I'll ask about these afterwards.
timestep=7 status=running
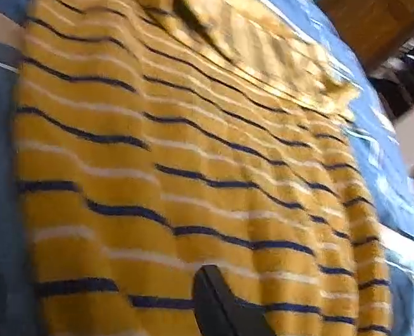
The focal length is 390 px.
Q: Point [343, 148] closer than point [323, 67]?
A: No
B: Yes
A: B
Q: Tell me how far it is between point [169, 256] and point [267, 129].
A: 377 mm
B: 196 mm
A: B
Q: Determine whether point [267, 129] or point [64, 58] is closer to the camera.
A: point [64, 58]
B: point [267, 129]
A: A
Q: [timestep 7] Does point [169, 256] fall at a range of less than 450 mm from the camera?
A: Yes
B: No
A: A
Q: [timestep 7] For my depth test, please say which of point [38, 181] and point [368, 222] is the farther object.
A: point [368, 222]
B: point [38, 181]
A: A
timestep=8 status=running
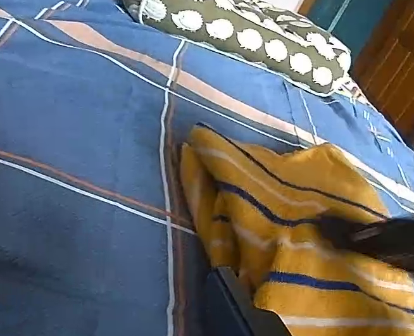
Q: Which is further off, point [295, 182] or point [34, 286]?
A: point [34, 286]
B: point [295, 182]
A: B
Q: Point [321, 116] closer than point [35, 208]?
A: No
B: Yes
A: A
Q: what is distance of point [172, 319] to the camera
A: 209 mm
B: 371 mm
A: A
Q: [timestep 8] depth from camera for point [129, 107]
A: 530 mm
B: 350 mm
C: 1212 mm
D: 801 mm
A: B
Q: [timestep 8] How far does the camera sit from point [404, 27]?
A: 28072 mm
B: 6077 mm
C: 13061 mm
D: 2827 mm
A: D
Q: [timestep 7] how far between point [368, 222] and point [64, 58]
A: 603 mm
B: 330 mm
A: B
